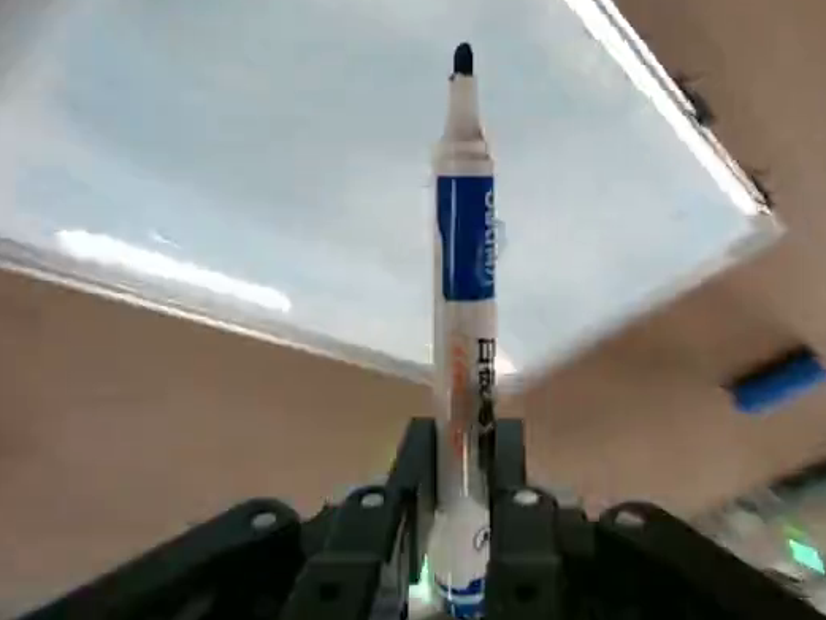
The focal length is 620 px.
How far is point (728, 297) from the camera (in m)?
0.550
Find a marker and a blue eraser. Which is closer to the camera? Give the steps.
Marker: at (463, 352), depth ~ 13.3 cm
Blue eraser: at (771, 386), depth ~ 72.0 cm
Depths: 13.3 < 72.0
Answer: marker
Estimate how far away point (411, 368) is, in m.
0.493
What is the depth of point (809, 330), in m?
0.656
